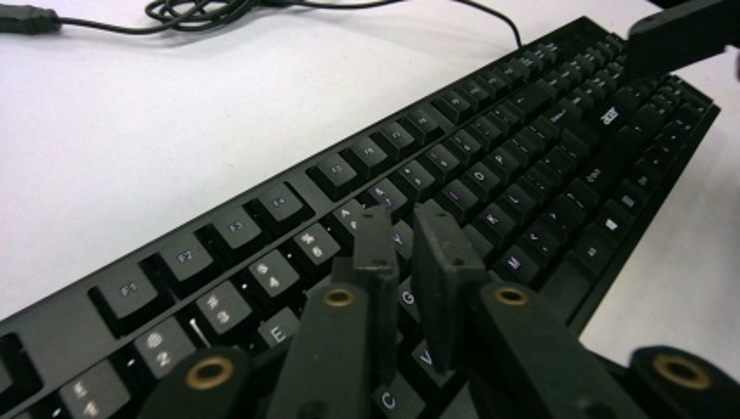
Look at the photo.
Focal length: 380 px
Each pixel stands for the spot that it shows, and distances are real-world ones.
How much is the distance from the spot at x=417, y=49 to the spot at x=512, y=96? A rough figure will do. Approximately 8 cm.
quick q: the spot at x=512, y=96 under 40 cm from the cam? Yes.
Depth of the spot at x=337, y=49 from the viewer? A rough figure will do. The spot at x=337, y=49 sits about 25 cm away.
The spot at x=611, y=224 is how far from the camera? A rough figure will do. The camera is 18 cm from the spot at x=611, y=224.
